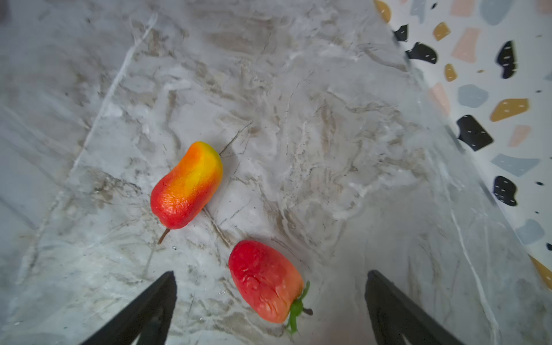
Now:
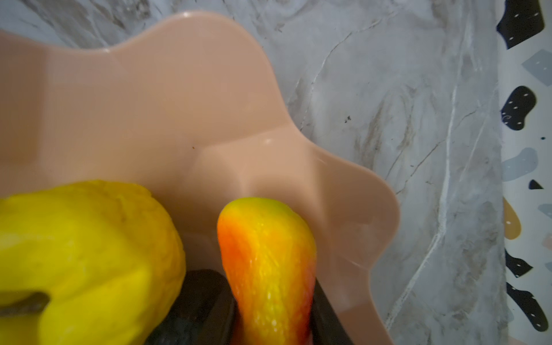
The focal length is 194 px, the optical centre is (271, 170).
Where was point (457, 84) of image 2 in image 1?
[452, 208]
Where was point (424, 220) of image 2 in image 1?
[477, 325]
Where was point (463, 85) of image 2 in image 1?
[456, 206]
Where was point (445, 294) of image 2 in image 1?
out of view
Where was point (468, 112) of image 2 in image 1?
[469, 222]
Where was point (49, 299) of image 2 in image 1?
out of view
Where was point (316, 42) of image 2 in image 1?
[355, 248]
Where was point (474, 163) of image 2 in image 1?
[492, 256]
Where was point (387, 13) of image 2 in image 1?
[388, 198]
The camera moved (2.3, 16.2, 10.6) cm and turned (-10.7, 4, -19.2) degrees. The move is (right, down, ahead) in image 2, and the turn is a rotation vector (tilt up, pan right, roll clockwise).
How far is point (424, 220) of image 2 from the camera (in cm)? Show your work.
In image 1: (477, 325)
Lens distortion: small, but non-square pixels can throw off triangulation
Estimated depth ~ 19.5 cm
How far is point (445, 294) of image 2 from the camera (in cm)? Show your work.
In image 1: out of view, so can't triangulate
Estimated depth ~ 20.9 cm
